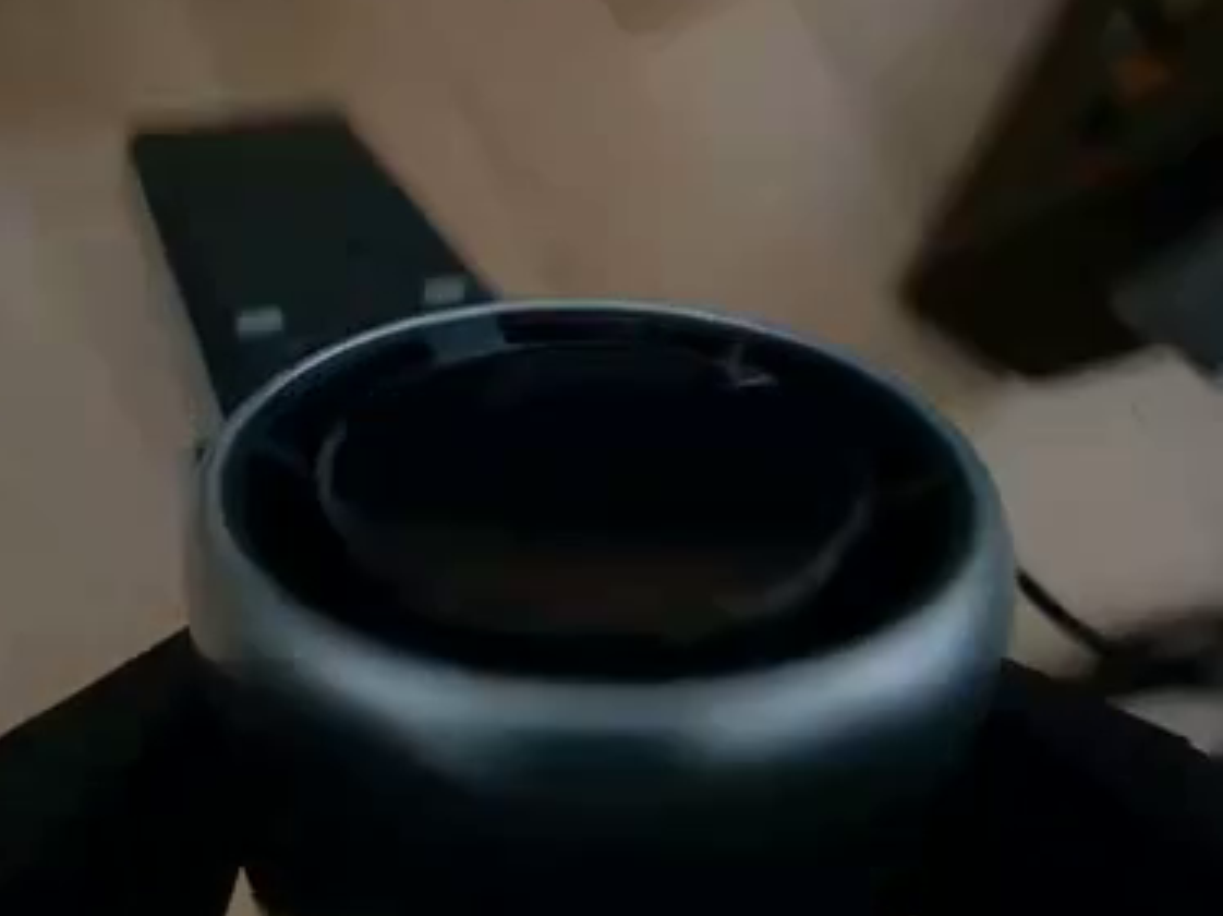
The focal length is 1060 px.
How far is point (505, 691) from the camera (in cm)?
6.3
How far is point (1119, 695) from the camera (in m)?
0.216
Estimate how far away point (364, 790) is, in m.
0.066
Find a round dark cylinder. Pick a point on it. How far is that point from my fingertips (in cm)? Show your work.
Where the fingertips would meet: at (562, 647), depth ~ 10.9 cm
Round dark cylinder: at (600, 544), depth ~ 7.9 cm
Forward = object depth - fingertip depth = 7.9 - 10.9 = -3.0 cm
Right of the fingertips ~ 0.0 cm
Down from the fingertips ~ -1.3 cm
Total distance = sqrt(forward**2 + right**2 + down**2) = sqrt((-3.0)**2 + 0.0**2 + (-1.3)**2) = 3.3 cm
